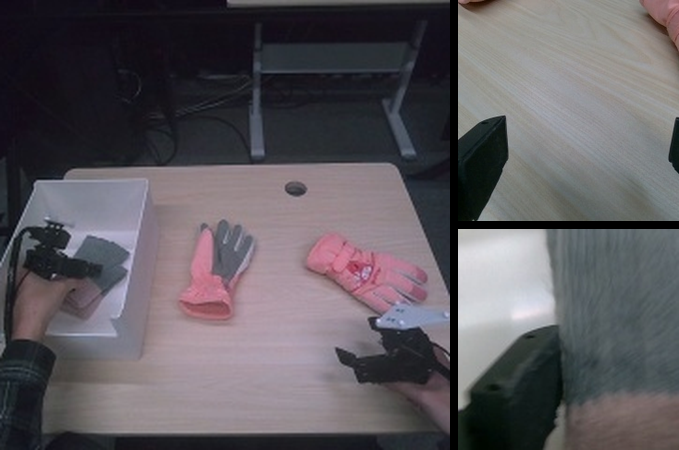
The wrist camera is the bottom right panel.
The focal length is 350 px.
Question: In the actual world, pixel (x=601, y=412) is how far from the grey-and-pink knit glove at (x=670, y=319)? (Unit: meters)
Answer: Around 0.037 meters.

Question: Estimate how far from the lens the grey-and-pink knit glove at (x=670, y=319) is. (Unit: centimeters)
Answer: Around 10.9 centimeters.

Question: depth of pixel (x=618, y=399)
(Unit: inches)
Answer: Around 3.9 inches.

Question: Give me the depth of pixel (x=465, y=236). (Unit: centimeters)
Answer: Around 16.5 centimeters.

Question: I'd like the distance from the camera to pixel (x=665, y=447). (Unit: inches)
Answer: Around 3.6 inches.

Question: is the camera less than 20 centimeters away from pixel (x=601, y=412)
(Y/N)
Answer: Y.

